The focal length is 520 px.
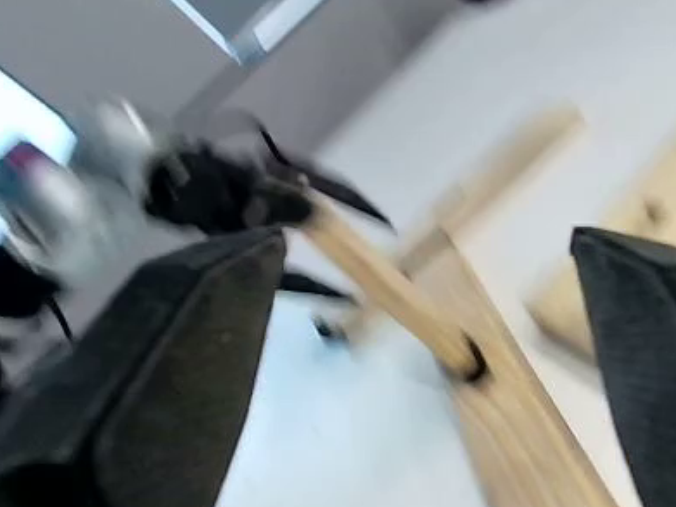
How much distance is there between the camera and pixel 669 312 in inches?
2.39

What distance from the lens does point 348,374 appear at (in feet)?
1.161

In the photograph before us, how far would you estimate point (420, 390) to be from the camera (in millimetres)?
285

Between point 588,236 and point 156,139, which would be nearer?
point 588,236

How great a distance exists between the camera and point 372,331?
369mm

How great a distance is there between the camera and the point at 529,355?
241 millimetres

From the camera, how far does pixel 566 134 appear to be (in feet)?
1.113

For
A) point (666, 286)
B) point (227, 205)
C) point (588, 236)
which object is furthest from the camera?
point (227, 205)

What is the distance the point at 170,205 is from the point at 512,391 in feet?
0.739

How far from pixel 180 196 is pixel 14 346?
6.55 inches

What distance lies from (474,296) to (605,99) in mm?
179

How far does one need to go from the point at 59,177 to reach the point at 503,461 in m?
0.309

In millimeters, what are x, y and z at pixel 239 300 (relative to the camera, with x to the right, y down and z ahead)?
(-15, 7, 83)

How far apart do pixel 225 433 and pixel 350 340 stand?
30.3 centimetres

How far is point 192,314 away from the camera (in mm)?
70

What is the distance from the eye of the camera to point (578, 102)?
1.229 ft

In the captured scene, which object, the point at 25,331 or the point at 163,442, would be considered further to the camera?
the point at 25,331

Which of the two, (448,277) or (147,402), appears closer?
(147,402)

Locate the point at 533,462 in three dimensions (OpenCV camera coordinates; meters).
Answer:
(0.076, 0.082, 0.201)

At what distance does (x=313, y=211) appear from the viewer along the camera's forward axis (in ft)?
0.816

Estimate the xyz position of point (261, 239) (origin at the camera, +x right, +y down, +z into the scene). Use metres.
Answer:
(-0.013, -0.003, 0.095)

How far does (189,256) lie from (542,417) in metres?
0.180

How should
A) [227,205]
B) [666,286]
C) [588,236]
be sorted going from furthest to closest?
[227,205] → [588,236] → [666,286]
